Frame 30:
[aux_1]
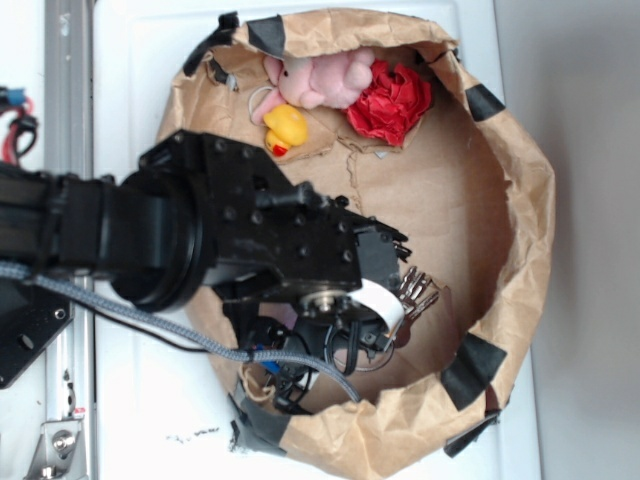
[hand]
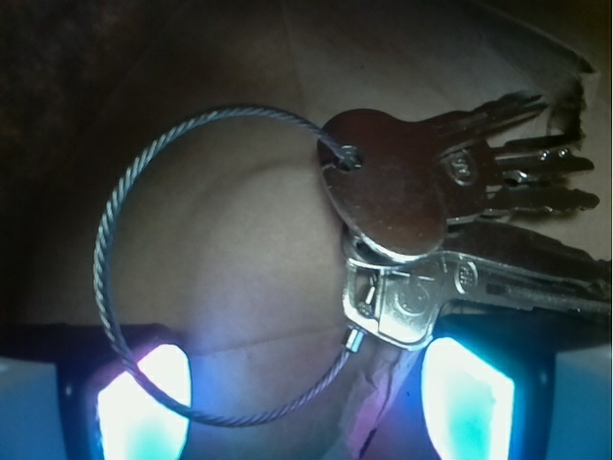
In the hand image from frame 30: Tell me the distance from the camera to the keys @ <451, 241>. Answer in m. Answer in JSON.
{"value_m": 0.062}
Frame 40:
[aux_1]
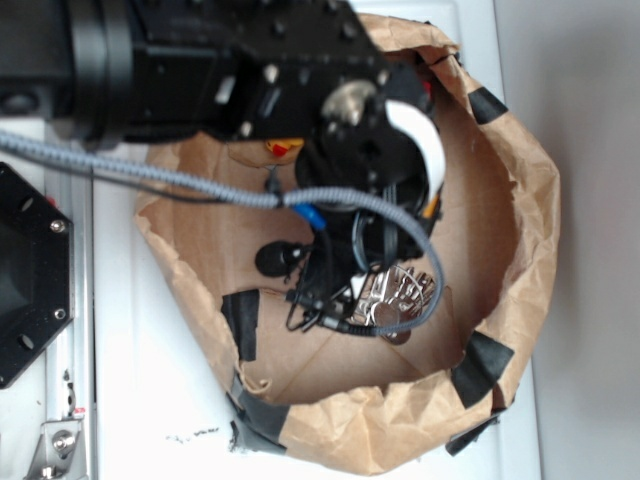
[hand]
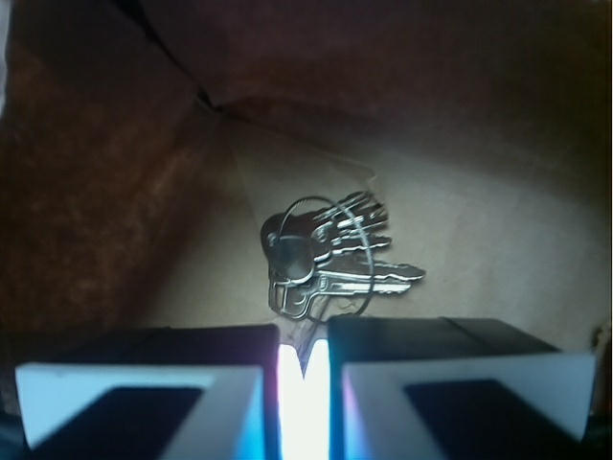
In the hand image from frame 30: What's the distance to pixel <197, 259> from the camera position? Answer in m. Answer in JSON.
{"value_m": 0.070}
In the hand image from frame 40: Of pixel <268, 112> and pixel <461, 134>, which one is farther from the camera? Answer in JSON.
{"value": "pixel <268, 112>"}
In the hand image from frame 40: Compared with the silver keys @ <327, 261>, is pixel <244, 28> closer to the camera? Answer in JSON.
{"value": true}
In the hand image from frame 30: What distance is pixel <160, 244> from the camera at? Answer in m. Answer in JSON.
{"value_m": 0.072}
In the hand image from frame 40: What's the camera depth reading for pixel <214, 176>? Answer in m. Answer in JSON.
{"value_m": 0.160}
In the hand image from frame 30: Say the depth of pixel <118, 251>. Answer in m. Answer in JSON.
{"value_m": 0.072}
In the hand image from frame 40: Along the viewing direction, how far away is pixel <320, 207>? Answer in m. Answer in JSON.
{"value_m": 0.143}
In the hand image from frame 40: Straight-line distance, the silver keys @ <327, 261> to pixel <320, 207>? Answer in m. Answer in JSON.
{"value_m": 0.025}
